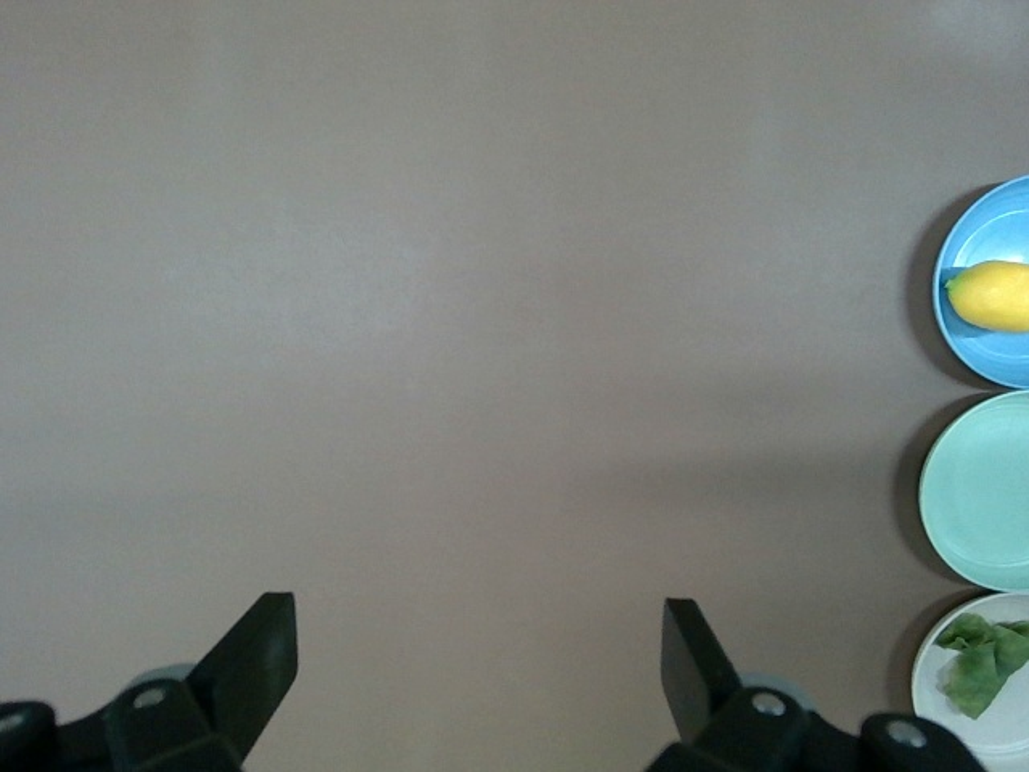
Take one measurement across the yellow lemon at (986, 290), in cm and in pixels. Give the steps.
Real size ≈ 5.7 cm
Edges: (986, 262), (986, 327)
Size in pixels = 327 − 262 = 65 px
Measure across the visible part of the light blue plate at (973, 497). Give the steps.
Real size ≈ 17.1 cm
Edges: (974, 407), (974, 581)
Size in pixels = 581 − 407 = 174 px
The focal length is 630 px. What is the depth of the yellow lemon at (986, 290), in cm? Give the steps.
Depth = focal length × real size ÷ size in pixels = 630 × 5.7 ÷ 65 = 55.2 cm
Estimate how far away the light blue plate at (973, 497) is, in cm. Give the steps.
Depth = focal length × real size ÷ size in pixels = 630 × 17.1 ÷ 174 = 61.9 cm
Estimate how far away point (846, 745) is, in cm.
10.1
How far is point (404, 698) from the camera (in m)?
0.642
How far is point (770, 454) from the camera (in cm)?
61.2
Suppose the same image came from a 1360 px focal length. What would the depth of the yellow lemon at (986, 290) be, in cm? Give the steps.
Depth = focal length × real size ÷ size in pixels = 1360 × 5.7 ÷ 65 = 119.3 cm
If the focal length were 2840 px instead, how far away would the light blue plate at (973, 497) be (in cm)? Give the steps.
Depth = focal length × real size ÷ size in pixels = 2840 × 17.1 ÷ 174 = 279.1 cm
